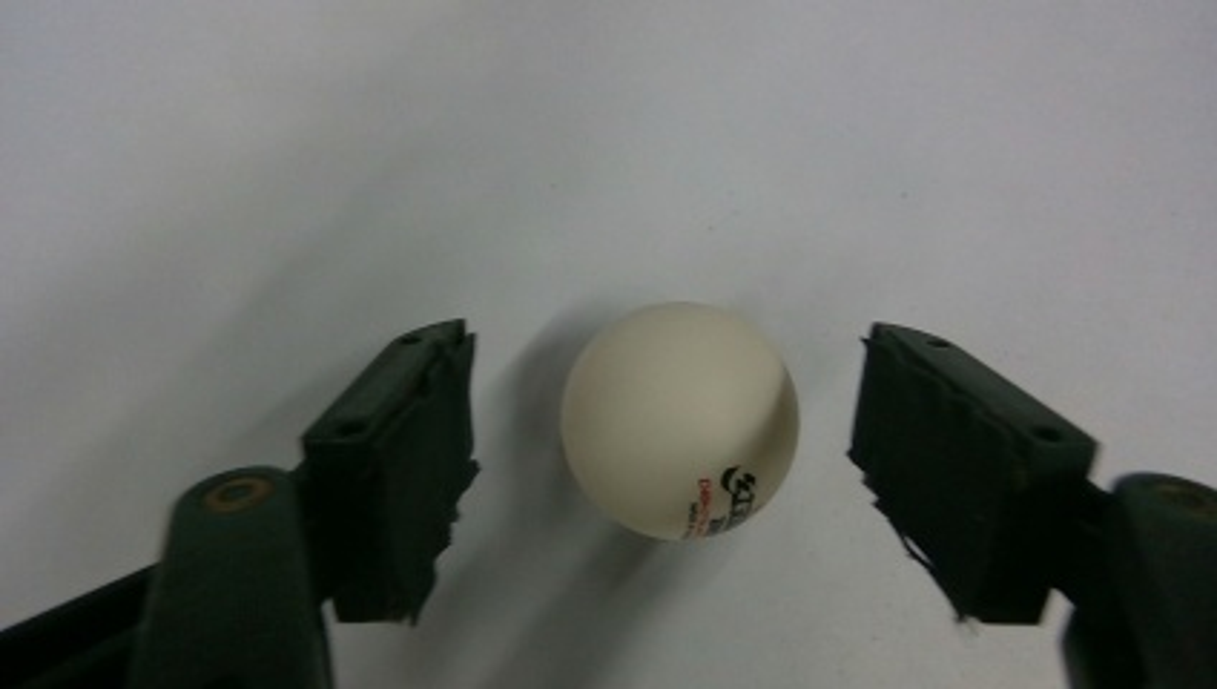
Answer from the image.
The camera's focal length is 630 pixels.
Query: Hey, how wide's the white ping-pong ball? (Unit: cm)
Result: 3.7 cm
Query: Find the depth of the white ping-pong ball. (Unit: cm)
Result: 9.0 cm
